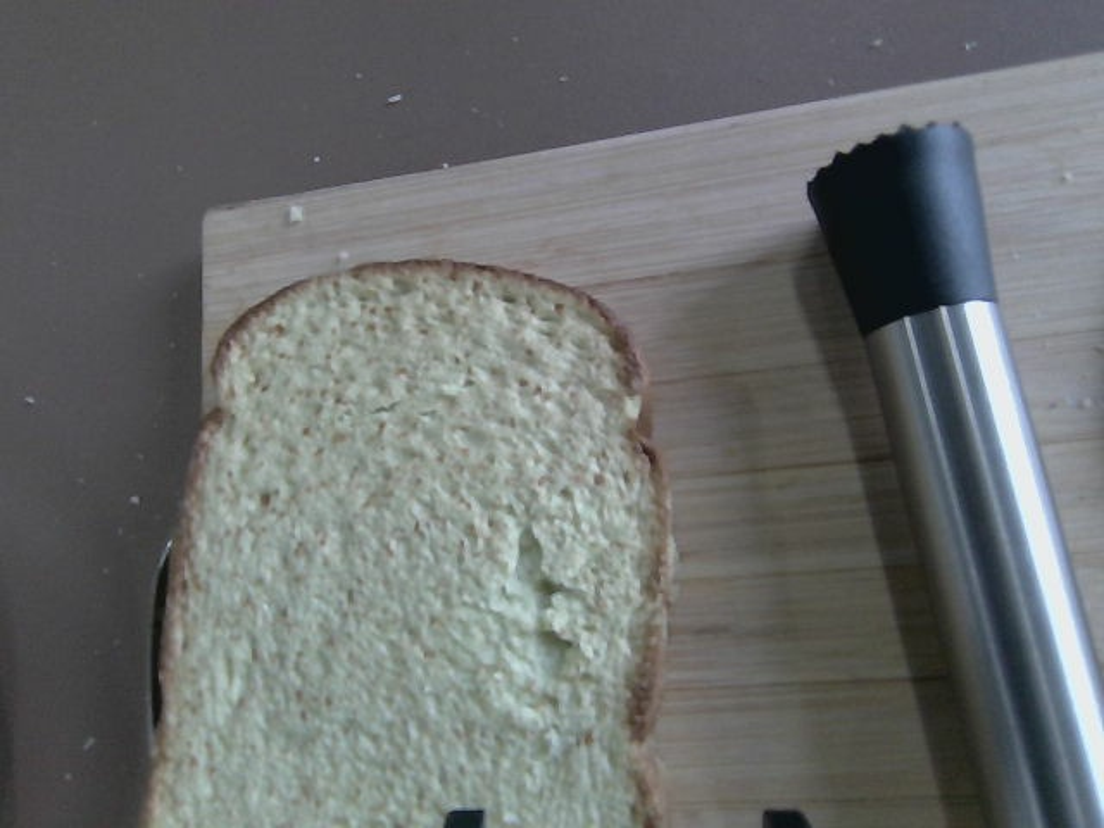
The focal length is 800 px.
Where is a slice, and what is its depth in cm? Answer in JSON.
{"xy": [423, 552], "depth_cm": 16.9}
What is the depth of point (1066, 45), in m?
0.20
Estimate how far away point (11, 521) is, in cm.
23.1
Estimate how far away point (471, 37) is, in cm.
23.0
